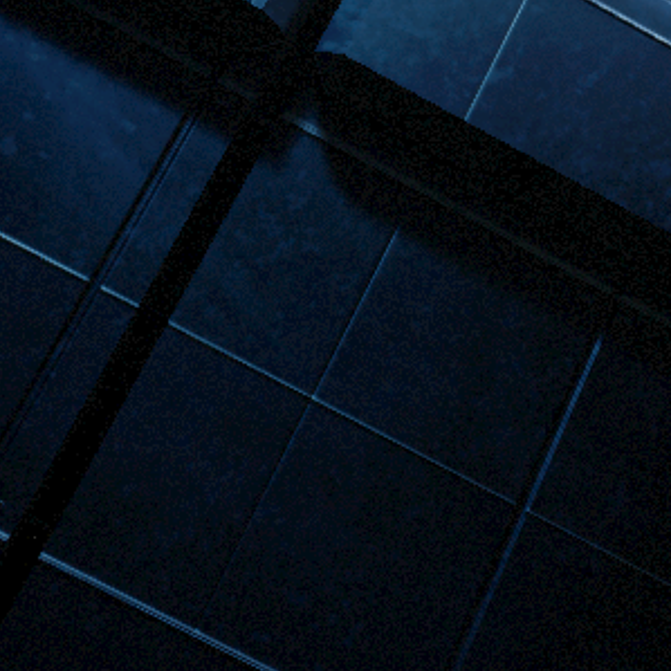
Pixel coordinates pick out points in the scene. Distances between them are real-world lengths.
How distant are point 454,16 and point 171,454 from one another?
1.58 m

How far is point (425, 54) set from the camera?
6.81 ft

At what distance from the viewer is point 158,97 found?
85.4 inches

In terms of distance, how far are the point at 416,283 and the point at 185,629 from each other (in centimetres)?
123

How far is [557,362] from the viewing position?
241cm

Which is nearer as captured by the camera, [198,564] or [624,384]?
[198,564]

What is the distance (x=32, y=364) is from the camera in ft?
7.07

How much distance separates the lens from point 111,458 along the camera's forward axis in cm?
221

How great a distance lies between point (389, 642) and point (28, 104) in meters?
1.98

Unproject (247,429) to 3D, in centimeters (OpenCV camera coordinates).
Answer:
(-27, 27, 226)

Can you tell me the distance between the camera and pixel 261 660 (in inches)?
90.7

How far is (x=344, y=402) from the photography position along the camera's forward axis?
2.31 m

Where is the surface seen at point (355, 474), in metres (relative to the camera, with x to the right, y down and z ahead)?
(0.06, 0.41, 2.32)

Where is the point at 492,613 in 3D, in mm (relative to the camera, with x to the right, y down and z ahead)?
(475, 827, 2408)

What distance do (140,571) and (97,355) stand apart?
2.09 feet

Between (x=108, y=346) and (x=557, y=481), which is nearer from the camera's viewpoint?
(x=108, y=346)

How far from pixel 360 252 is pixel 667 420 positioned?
115 centimetres

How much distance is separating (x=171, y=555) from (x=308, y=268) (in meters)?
0.94

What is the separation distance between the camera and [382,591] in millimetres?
2352

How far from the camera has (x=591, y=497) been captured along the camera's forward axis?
244 centimetres

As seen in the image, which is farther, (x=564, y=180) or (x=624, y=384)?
(x=624, y=384)
